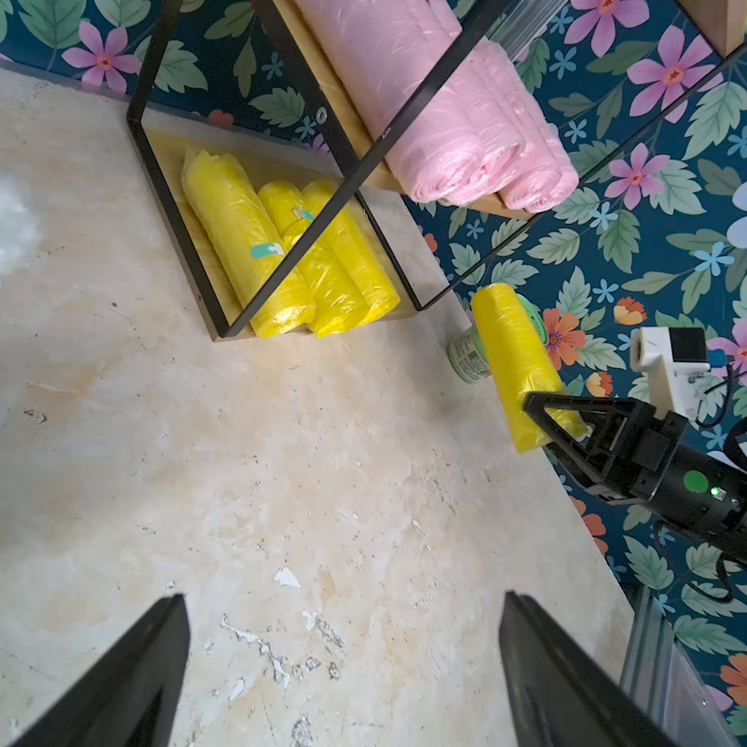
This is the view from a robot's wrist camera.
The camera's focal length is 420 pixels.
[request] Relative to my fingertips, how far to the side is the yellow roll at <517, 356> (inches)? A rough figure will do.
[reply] 6 in right, more or less.
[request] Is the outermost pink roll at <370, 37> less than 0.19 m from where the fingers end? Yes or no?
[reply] No
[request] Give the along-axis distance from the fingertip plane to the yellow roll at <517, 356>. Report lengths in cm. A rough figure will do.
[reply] The yellow roll at <517, 356> is 27 cm ahead.
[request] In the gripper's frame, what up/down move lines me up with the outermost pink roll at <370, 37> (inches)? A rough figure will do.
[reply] Go 5 in up.
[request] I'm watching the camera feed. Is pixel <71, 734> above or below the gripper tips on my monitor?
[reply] In the photo, pixel <71, 734> is below the gripper tips.
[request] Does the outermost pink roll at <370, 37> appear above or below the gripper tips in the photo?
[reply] The outermost pink roll at <370, 37> appears above the gripper tips in the photo.
